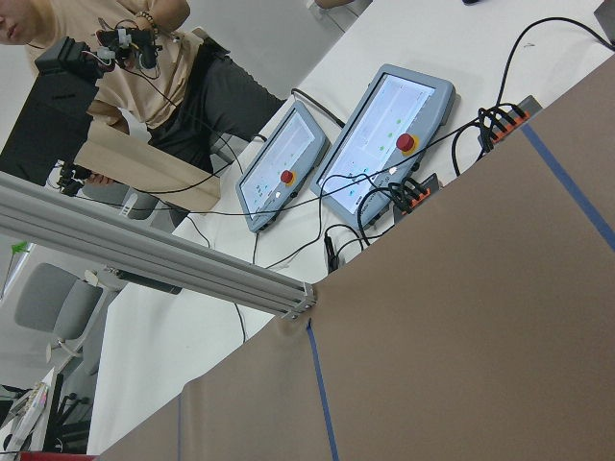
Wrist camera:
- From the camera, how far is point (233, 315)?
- Somewhere near 105.8 centimetres.
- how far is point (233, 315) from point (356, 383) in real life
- About 53.9 centimetres, straight-line.
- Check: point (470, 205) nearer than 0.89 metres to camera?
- Yes.
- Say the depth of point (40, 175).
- 117.8 centimetres or so.
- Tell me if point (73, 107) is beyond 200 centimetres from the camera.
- No.
